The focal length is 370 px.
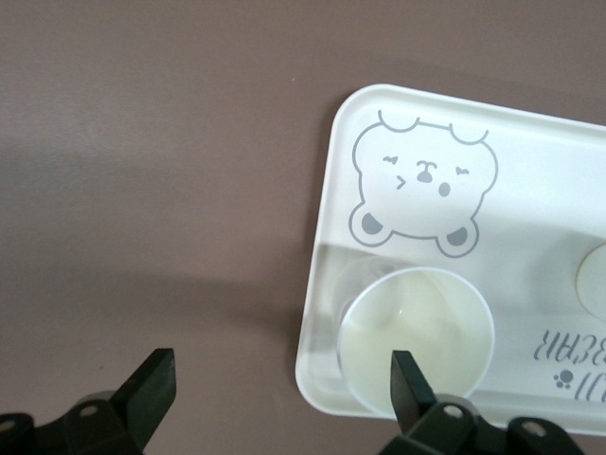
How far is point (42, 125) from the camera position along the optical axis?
0.22m

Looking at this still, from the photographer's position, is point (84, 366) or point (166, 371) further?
point (84, 366)

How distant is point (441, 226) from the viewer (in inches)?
9.94

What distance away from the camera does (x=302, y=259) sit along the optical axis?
9.79 inches

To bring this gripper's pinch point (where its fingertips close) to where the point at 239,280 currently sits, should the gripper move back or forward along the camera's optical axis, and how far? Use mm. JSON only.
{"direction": "forward", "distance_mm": 82}

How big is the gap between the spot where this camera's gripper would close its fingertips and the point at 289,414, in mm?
118

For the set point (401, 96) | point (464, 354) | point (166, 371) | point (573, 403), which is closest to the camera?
point (166, 371)

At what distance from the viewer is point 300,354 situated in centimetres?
24.7

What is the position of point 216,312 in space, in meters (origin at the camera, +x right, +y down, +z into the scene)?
(-0.060, 0.054, 0.247)

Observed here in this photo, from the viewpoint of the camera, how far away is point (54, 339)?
0.783 feet

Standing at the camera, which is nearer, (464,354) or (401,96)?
(464,354)

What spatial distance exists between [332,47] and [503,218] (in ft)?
0.54

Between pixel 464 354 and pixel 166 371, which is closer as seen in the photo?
pixel 166 371

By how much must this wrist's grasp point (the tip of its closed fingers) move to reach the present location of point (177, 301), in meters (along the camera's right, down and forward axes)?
(-0.075, -0.015, 0.079)

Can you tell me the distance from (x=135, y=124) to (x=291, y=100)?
0.10 meters

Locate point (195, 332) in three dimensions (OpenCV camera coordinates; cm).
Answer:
(-7.5, 6.8, 24.7)

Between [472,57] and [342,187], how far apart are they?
12.4 cm

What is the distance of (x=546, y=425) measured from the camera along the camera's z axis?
97 millimetres

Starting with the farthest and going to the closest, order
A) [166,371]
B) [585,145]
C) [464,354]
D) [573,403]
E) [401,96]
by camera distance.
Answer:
[573,403], [585,145], [401,96], [464,354], [166,371]

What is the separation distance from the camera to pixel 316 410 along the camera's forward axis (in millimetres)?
262

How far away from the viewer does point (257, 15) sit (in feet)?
0.75

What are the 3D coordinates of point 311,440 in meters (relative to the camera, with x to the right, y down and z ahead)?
(0.004, 0.151, 0.264)

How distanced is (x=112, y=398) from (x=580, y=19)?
1.130 ft

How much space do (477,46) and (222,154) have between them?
0.607 ft

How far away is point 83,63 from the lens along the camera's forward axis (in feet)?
0.73

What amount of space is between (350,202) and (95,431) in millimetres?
185

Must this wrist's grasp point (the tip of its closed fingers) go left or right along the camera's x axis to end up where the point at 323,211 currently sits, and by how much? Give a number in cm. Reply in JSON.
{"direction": "right", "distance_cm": 2.1}
